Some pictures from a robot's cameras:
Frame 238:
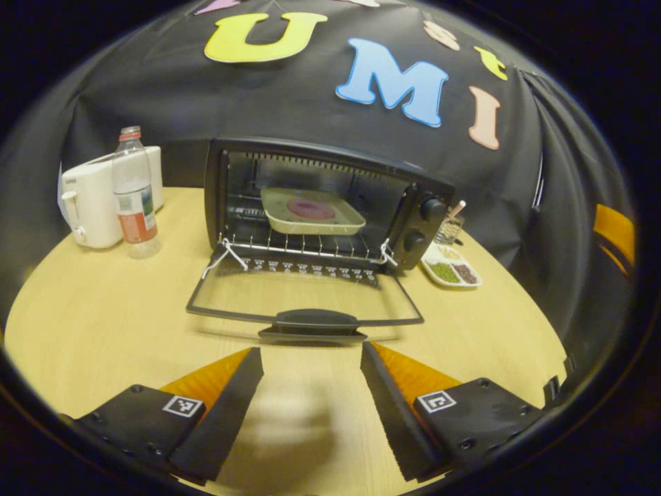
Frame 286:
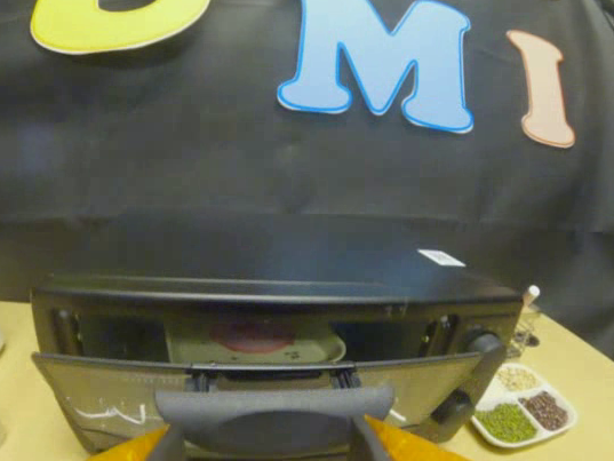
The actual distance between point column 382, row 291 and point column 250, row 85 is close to 42.7 centimeters.
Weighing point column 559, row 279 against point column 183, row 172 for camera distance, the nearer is point column 183, row 172.
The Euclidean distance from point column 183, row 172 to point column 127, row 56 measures 23.1 centimeters.
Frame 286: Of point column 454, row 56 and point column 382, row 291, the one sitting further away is point column 454, row 56.
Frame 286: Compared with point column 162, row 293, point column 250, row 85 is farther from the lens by 31.7 centimeters.
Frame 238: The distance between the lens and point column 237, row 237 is 31.6 centimeters.
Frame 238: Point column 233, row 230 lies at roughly 31.9 centimeters from the camera.
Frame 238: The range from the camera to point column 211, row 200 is 26.1 centimeters.
